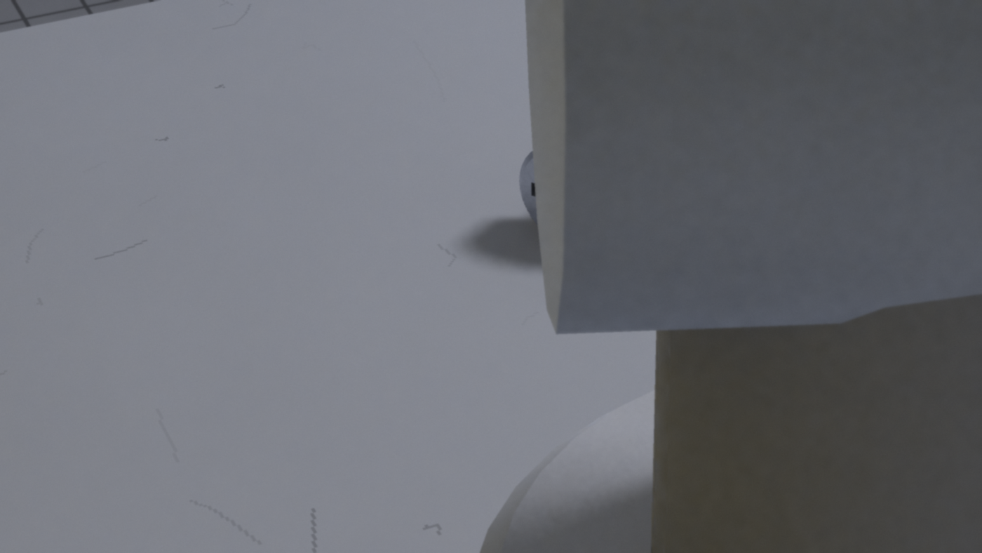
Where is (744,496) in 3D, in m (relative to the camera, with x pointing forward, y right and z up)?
(0.256, 0.030, -0.026)

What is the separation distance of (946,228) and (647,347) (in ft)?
0.629

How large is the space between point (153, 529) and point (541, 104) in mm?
143

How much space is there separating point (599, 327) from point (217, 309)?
7.68 inches

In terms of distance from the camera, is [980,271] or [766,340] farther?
[766,340]

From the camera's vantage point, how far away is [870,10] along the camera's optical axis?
0.199 metres

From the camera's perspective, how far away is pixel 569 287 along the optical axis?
0.221m

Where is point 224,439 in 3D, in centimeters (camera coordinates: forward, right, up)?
(38.3, -4.7, -2.8)

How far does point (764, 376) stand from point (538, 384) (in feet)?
0.495

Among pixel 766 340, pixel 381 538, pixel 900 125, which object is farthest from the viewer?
pixel 381 538

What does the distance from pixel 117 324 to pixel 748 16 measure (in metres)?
0.237

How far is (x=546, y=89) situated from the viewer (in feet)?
0.772

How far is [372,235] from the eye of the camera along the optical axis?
43.9 centimetres

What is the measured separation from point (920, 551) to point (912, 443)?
0.050 ft

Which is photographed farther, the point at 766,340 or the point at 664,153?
the point at 766,340

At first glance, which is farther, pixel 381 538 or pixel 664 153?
pixel 381 538

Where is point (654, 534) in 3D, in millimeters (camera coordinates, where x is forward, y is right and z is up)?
(294, 22, -34)

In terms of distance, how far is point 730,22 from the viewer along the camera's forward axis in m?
0.199

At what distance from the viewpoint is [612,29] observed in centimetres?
19.9

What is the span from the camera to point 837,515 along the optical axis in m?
0.249

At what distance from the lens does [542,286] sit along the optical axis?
42.2cm

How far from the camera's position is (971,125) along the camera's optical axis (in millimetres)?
205

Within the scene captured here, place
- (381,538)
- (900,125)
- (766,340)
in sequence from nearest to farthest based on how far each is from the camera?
(900,125) → (766,340) → (381,538)
